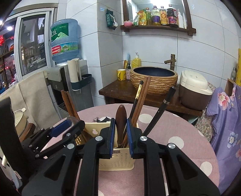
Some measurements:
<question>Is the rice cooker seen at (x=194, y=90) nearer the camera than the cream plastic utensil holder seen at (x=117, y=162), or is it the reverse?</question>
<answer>the cream plastic utensil holder</answer>
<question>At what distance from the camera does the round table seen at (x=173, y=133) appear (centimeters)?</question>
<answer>32.2 centimeters</answer>
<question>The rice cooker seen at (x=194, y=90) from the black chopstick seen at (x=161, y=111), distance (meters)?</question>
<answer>0.421 meters</answer>
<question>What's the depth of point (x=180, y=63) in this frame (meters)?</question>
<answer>0.720 meters</answer>
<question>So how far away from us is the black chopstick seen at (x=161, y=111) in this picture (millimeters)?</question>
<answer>116 millimeters</answer>
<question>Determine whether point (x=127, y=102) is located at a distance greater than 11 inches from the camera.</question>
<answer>yes</answer>
